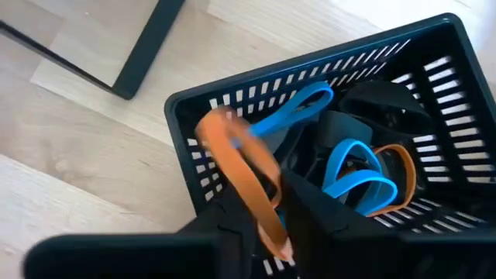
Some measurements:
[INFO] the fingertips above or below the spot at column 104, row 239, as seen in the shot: above
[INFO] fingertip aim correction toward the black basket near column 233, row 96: 0.017 m to the left; 0.031 m up
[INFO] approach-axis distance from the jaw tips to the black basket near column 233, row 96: 0.031 m
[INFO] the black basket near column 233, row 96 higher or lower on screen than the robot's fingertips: higher
